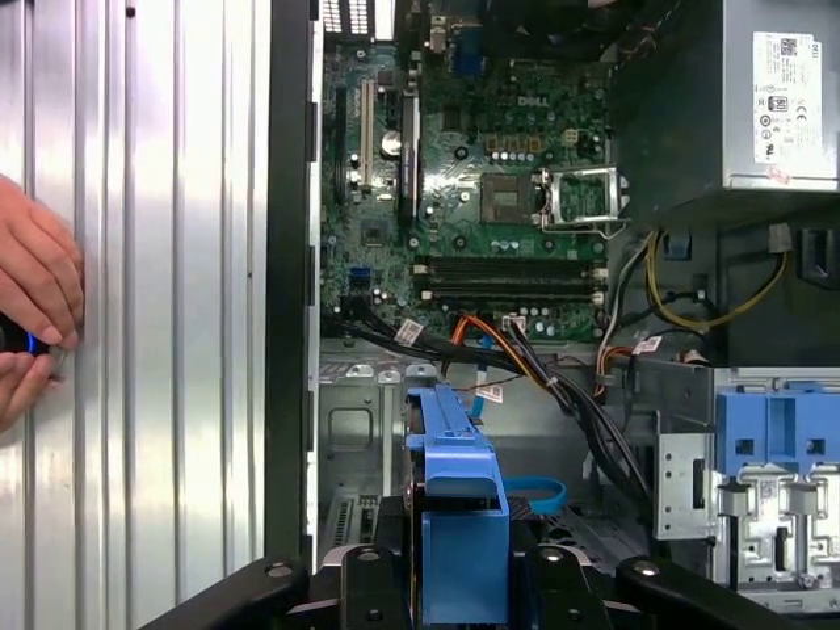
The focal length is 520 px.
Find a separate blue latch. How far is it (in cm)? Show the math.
Pixel: (785, 427)
Edges: (776, 392), (779, 465)
Span in the image = sqrt((779 - 776)^2 + (465 - 392)^2) = 73 px
Real span: about 4.2 cm
Distance from the camera = focal length * real span / span in the image = 520 * 4.2 / 73 = 29.9 cm
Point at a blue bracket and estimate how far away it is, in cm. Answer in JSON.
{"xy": [465, 541], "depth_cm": 12.4}
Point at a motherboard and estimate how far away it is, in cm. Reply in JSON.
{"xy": [470, 196], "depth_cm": 43.4}
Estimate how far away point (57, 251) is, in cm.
40.2
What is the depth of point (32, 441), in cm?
42.4
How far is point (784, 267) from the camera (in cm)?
37.3
